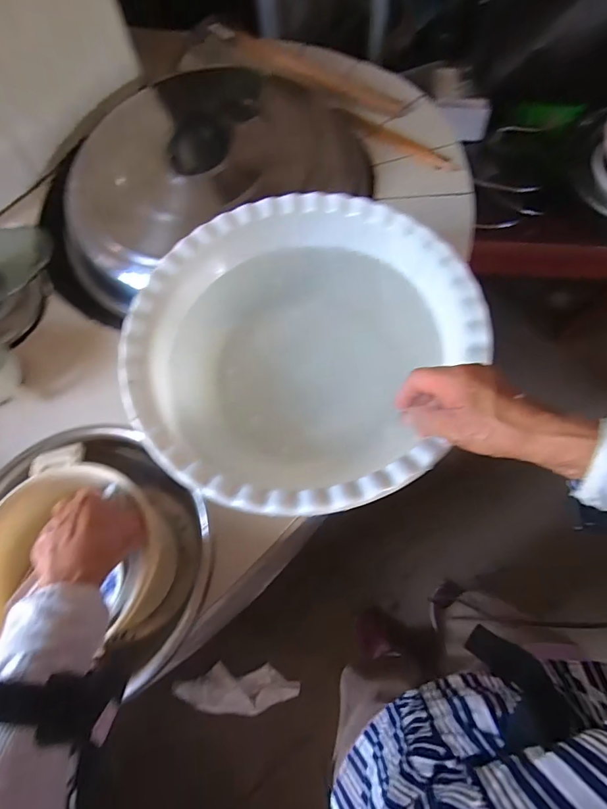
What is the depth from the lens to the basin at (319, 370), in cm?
49.4
